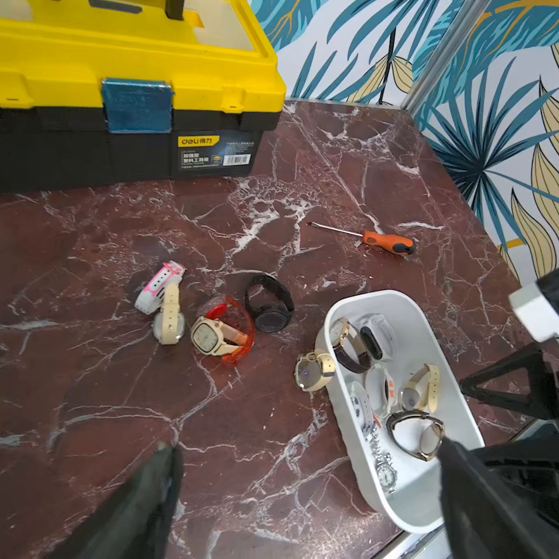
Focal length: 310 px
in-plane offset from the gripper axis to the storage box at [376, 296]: Right by 0.093 metres, down by 0.128 metres.
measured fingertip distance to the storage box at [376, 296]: 0.350 metres.
